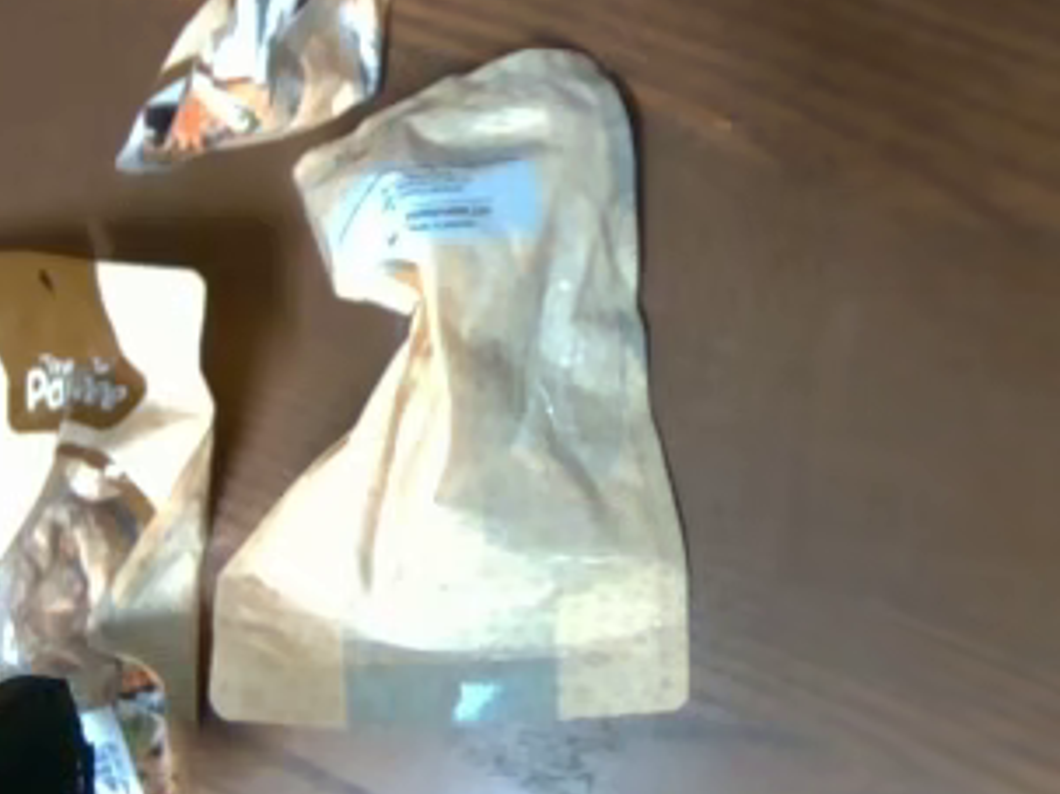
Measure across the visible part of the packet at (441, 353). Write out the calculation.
True span ≈ 20.8 cm
Edge pixels: (435, 88), (450, 720)
Apparent span = √((450 - 435)² + (720 - 88)²) = 632 px
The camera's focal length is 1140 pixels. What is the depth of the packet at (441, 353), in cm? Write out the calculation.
Depth = focal length × true span / apparent span = 1140 × 20.8 / 632 = 37.5 cm
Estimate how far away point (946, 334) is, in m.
0.387
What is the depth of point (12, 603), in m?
0.379
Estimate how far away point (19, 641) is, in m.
0.375
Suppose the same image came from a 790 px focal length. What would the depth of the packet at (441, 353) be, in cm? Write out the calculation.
Depth = focal length × true span / apparent span = 790 × 20.8 / 632 = 26.0 cm
